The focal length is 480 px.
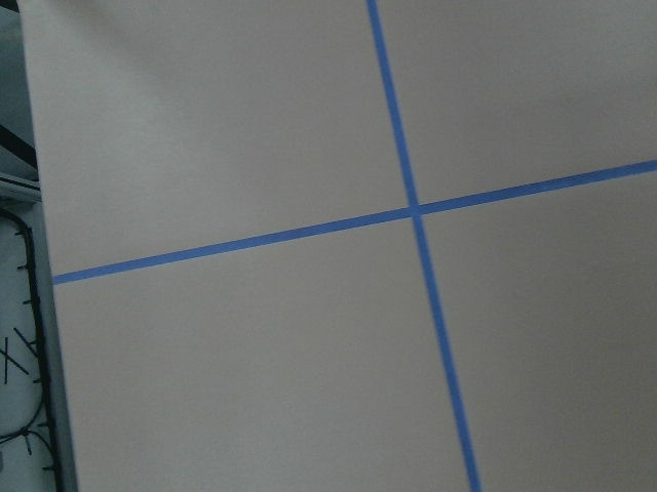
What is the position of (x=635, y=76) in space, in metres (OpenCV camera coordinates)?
(0.276, -0.156, 0.427)

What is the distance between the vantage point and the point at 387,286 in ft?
1.489

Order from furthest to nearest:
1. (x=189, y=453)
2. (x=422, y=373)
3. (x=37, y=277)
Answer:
(x=37, y=277) > (x=189, y=453) > (x=422, y=373)

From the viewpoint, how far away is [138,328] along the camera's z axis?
0.496m

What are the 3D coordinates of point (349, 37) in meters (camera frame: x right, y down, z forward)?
(0.021, -0.212, 0.478)

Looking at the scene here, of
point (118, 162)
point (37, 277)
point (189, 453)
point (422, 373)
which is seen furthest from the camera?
point (37, 277)

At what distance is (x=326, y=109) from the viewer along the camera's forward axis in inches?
18.77

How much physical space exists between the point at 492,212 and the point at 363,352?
17.7 cm

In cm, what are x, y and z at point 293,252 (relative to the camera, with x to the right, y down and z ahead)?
(-3.6, 0.4, 47.2)

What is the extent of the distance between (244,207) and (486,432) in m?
0.312

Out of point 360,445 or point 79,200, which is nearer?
point 360,445

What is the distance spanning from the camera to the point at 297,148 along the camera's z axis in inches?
18.87

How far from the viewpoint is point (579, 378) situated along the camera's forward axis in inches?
16.46

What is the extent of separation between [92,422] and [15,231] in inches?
40.88

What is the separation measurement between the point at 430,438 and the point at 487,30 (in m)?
0.387

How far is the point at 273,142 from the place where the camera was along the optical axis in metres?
0.484

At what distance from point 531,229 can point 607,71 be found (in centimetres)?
15.9

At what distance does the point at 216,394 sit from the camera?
476mm

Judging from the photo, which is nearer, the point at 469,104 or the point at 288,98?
the point at 469,104

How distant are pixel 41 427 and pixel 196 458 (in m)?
1.010

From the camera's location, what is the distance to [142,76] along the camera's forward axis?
0.516 metres

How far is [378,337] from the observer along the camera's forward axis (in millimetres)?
452

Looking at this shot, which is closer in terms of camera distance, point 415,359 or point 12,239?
point 415,359
